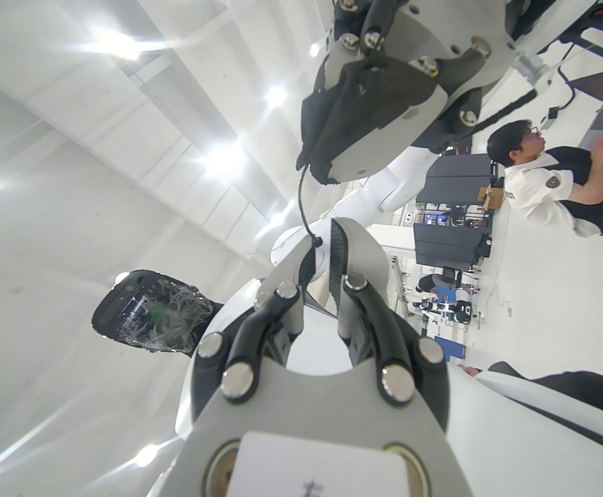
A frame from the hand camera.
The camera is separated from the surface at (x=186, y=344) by 0.5 metres.
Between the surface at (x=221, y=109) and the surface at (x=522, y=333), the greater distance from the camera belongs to the surface at (x=221, y=109).
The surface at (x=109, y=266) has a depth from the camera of 3.4 metres.
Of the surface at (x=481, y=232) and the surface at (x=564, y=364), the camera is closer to the surface at (x=564, y=364).
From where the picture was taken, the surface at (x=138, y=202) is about 3.6 metres away.
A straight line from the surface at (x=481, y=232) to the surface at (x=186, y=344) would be 4.9 metres long.
